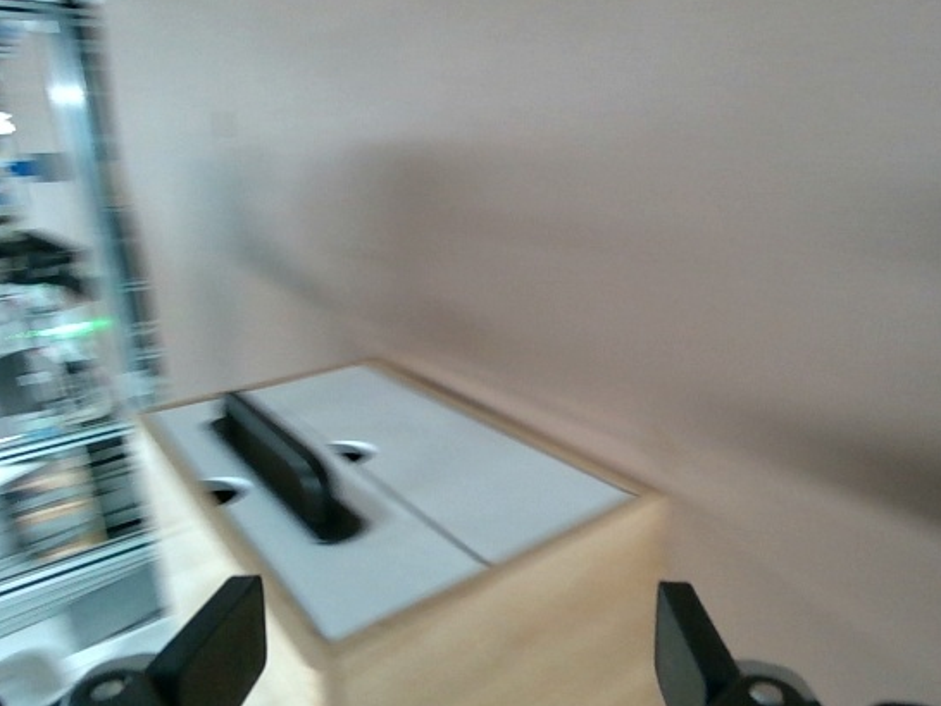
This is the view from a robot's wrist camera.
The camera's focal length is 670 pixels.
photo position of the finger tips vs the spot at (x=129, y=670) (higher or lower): Higher.
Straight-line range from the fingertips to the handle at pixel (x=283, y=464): 9.2 inches.
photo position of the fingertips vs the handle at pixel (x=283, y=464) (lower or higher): Lower.
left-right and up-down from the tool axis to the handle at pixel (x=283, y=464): Left 4.4 inches; down 1.0 inches.
